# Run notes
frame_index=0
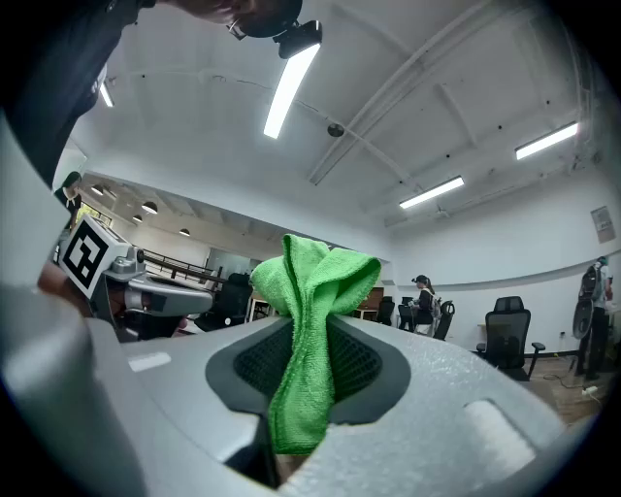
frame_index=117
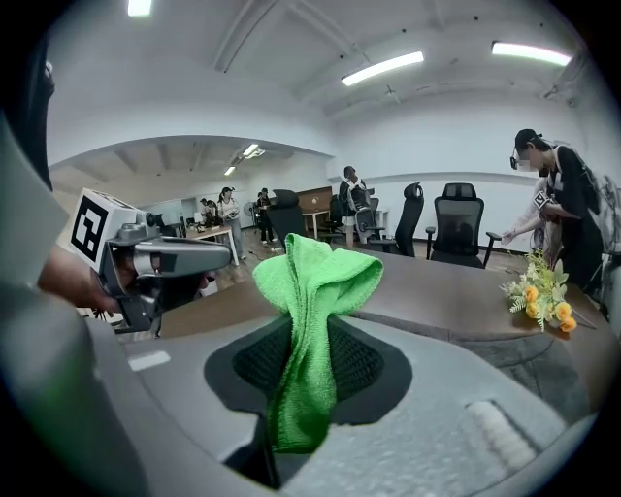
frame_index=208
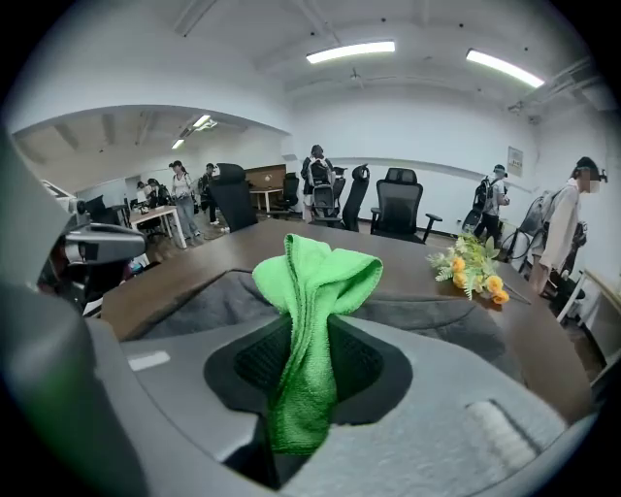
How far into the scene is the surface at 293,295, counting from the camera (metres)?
0.10
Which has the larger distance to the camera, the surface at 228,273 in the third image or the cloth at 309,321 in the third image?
surface at 228,273 in the third image
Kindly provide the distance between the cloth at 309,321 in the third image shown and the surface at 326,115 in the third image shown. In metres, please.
3.81
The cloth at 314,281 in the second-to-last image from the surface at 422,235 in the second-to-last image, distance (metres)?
3.47
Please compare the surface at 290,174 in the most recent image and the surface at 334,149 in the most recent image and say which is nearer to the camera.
surface at 334,149 in the most recent image
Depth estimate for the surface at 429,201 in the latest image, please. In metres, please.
2.43
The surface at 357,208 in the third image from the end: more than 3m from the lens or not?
yes
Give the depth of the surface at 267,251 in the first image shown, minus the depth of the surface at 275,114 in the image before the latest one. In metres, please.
3.20
